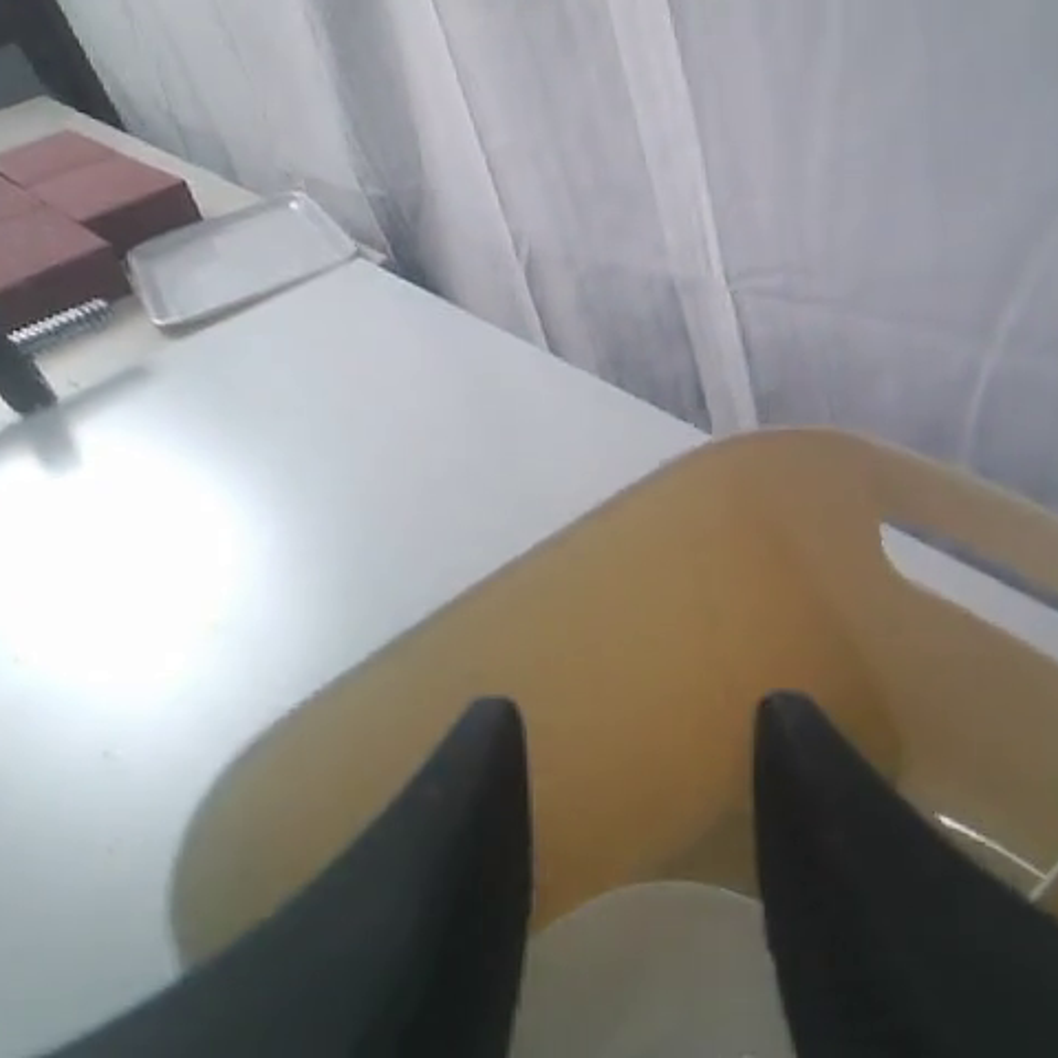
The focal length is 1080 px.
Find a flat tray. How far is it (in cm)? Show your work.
Position in the image: (239, 263)
Edge pixels: (140, 298), (328, 217)
Span in the image = sqrt((328 - 140)^2 + (298 - 217)^2) = 205 px
Physical span: about 18.3 cm
Distance = focal length * physical span / span in the image = 1080 * 18.3 / 205 = 96.4 cm
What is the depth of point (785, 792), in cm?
9.7
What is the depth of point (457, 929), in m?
0.08
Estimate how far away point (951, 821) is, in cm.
38.1
